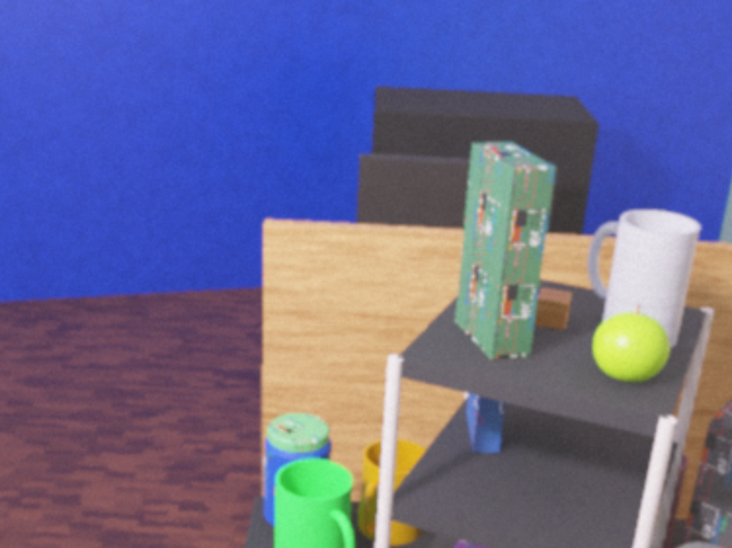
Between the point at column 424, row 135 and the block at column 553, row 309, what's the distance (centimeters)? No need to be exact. 171
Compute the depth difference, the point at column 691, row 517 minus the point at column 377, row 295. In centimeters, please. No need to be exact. -27
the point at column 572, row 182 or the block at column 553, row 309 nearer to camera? block at column 553, row 309
